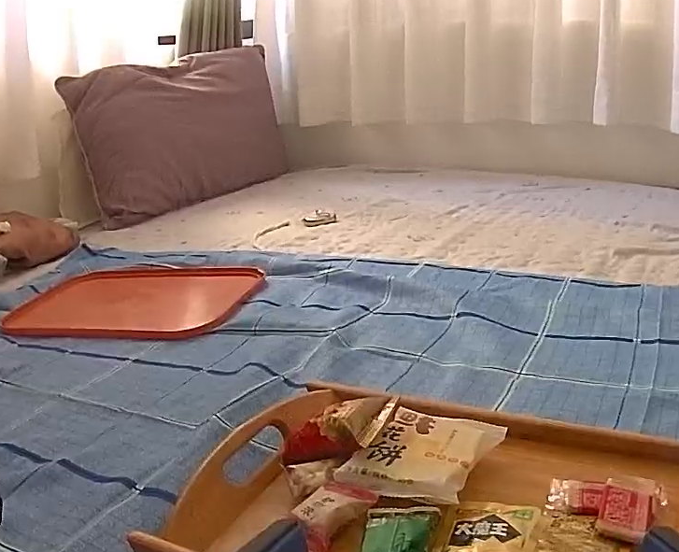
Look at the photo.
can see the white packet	Y
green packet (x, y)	[393, 545]
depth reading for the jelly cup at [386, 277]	Jelly cup not found
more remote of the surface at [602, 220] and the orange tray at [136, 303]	The surface at [602, 220]
